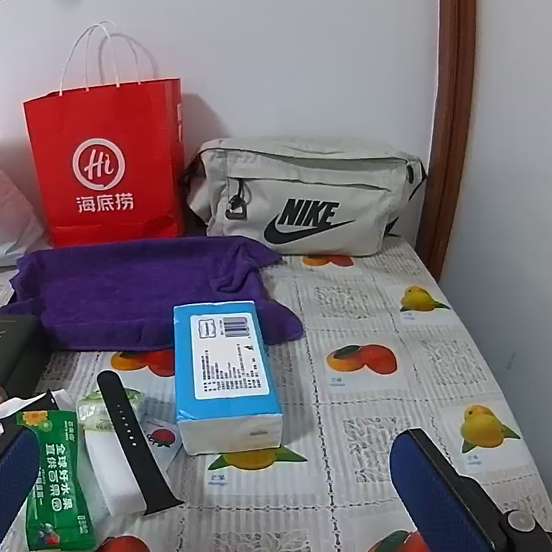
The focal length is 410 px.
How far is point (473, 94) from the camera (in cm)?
56.6
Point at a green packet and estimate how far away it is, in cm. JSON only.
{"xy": [56, 518], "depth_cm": 27.7}
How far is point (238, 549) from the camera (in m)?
0.284
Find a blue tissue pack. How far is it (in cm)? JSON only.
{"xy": [224, 386], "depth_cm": 35.5}
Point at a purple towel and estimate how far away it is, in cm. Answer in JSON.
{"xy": [97, 298], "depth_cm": 56.5}
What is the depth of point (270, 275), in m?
0.611
